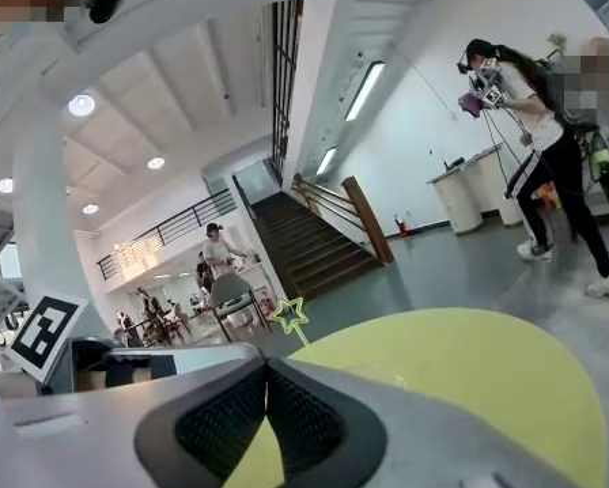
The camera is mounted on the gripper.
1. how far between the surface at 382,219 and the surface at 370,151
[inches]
around 57.5 inches
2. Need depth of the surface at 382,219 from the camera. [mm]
around 4419 millimetres
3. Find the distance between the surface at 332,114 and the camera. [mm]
around 3286 millimetres
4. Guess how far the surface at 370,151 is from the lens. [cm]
around 372.0 centimetres
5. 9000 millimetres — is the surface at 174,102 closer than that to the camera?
yes
